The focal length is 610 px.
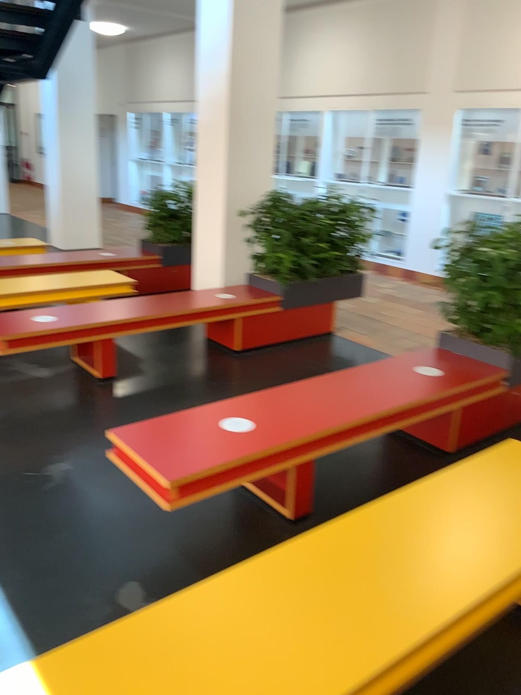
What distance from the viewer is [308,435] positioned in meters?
2.66

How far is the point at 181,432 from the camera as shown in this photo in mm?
2610

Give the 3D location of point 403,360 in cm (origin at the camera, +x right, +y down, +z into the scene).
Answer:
(84, 8, 361)

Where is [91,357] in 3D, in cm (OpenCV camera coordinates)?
(-118, 7, 427)

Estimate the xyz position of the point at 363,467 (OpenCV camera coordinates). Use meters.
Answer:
(0.54, 0.63, 3.24)

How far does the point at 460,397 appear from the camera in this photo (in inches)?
129

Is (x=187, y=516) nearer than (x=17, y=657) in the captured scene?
No

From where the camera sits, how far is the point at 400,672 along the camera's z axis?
152 cm

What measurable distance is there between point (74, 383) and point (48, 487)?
4.47ft

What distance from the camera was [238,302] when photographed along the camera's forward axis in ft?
15.8

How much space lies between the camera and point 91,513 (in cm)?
275

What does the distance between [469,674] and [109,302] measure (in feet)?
11.3

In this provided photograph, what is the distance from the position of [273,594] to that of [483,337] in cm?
247

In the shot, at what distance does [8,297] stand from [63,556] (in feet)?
9.38

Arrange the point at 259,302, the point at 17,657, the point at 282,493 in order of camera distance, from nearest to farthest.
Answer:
the point at 17,657, the point at 282,493, the point at 259,302

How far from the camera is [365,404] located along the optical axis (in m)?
2.99

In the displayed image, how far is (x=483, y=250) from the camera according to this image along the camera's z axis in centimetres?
339

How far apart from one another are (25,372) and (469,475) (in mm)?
3201

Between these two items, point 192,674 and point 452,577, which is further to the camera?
point 452,577

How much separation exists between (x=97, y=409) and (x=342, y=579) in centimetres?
243

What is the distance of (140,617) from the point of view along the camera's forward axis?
1.57m

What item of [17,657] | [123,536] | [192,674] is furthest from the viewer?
[123,536]
